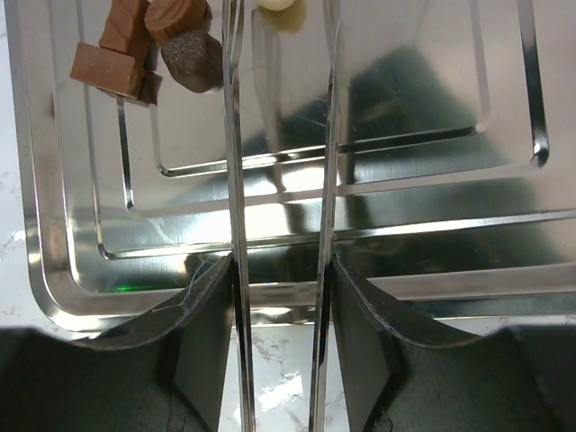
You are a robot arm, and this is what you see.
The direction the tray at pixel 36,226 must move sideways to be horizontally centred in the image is right.
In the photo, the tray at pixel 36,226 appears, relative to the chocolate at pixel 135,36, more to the left.
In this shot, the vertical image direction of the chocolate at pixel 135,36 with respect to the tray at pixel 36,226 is up.
